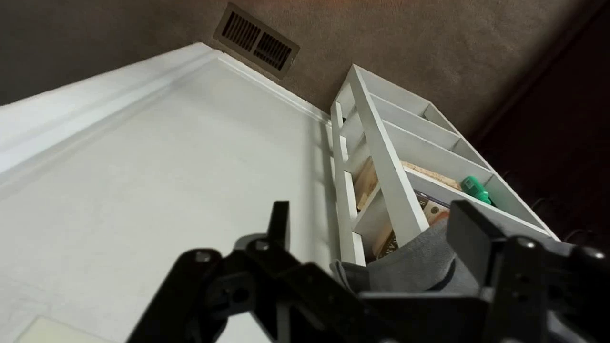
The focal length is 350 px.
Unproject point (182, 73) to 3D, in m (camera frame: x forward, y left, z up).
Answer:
(0.908, 0.323, 0.260)

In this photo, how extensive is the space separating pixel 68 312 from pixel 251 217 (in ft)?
0.96

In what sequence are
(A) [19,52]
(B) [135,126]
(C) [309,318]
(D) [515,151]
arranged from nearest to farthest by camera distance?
(C) [309,318], (B) [135,126], (D) [515,151], (A) [19,52]

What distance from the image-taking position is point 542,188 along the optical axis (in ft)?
3.41

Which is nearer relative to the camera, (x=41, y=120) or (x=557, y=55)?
(x=41, y=120)

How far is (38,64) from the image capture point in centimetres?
131.0

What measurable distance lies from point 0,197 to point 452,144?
991mm

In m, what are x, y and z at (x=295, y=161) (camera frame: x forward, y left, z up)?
(0.865, 0.028, 0.028)

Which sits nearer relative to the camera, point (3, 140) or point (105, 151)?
point (3, 140)

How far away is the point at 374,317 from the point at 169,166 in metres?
0.55

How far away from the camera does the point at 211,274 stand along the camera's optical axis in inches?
4.08

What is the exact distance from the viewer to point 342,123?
3.742 ft

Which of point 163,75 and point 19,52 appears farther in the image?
point 19,52

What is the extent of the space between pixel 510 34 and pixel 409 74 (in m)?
0.36

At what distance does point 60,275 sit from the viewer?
33.2 cm

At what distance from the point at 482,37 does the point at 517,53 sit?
5.66 inches

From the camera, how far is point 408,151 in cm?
78.1

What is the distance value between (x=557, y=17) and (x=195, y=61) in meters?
1.21

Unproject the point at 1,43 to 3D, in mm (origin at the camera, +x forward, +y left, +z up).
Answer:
(1278, 1114, 475)

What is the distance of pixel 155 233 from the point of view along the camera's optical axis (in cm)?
43.8

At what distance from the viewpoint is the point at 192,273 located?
10.3 cm

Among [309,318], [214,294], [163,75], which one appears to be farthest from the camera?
[163,75]

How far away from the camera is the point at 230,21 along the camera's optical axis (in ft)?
4.04
